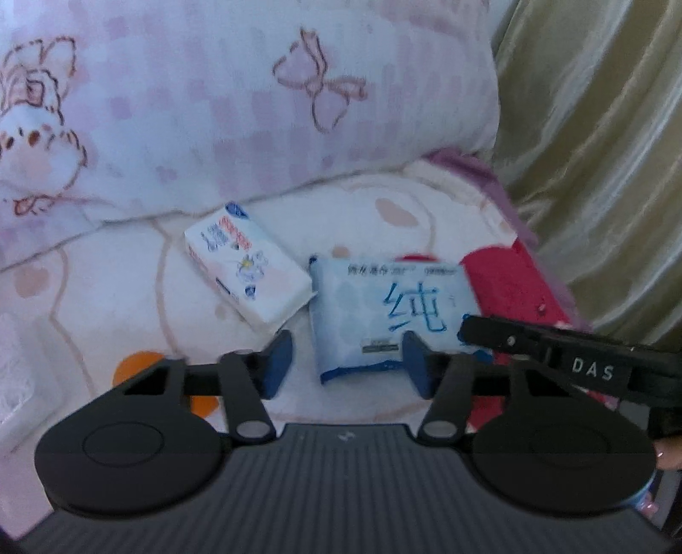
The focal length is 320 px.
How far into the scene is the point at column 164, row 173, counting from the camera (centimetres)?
~17.6 centimetres.
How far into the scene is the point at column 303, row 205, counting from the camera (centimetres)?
~23.2 centimetres.
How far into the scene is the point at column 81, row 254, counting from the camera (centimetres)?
~16.2 centimetres.
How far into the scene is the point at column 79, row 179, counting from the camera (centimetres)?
~14.8 centimetres.
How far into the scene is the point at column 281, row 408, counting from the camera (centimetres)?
~15.2 centimetres.
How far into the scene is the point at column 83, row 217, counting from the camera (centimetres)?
~16.5 centimetres.
